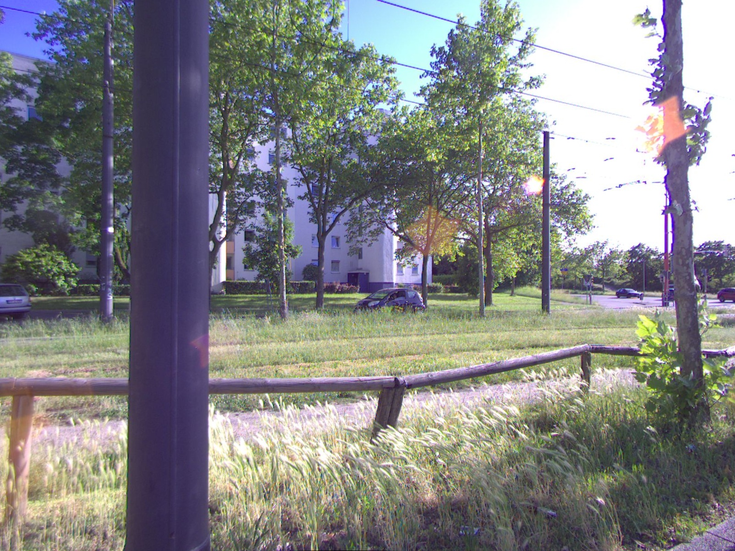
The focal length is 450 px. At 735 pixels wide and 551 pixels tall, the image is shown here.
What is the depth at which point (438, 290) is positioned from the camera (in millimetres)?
49826

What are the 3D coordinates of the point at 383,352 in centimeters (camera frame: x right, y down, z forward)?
(32, 147, 897)

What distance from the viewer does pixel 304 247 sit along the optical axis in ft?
166

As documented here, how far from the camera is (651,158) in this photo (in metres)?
4.73

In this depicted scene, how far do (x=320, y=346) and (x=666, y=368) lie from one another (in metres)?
5.74

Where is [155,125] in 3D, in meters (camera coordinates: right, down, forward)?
(-0.85, -0.57, 1.77)

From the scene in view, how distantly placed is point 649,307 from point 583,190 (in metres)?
31.3

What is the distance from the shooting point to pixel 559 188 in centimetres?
3144

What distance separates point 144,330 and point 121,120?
965cm

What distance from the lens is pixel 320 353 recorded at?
28.1 feet

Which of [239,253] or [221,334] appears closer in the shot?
[221,334]

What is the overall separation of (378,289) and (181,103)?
49.9 metres

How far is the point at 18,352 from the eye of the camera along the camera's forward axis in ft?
26.3

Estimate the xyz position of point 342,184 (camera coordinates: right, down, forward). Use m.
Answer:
(-1.64, -5.67, 29.45)

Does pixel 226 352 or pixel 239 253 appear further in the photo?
pixel 239 253

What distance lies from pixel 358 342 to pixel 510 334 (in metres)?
4.21

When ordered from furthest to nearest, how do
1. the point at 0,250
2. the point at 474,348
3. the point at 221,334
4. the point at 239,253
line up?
the point at 239,253 > the point at 0,250 > the point at 221,334 > the point at 474,348

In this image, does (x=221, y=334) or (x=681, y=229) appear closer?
(x=681, y=229)

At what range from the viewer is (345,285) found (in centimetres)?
4771

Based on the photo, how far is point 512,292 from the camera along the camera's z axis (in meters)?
55.9

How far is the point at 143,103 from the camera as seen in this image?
5.70ft

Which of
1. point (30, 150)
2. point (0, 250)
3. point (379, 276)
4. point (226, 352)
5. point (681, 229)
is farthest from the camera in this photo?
point (379, 276)

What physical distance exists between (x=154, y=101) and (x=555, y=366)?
7389 millimetres
